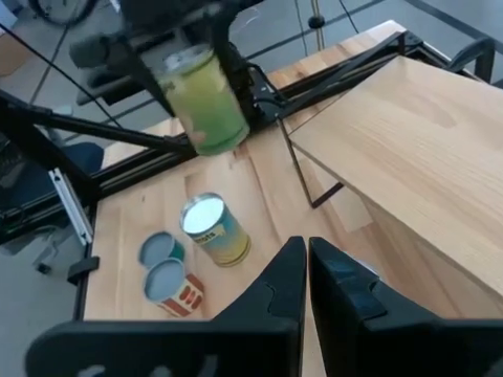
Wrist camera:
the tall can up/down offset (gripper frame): 2.5 cm up
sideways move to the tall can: 8.2 cm to the left
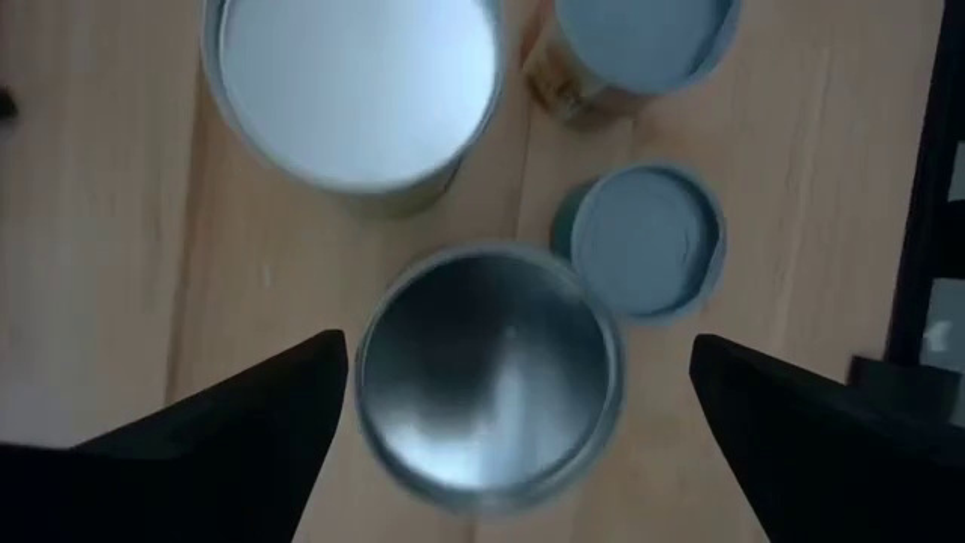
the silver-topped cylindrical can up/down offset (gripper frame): 0.9 cm down
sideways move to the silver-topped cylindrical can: 0.9 cm to the left
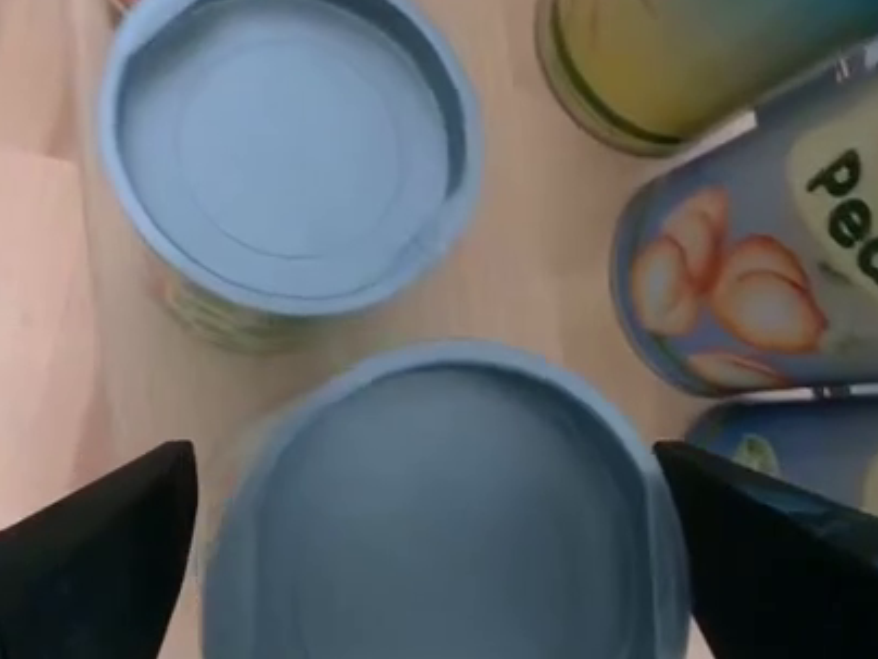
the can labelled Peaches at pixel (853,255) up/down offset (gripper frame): 2.6 cm up
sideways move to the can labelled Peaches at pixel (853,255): 7.9 cm to the right
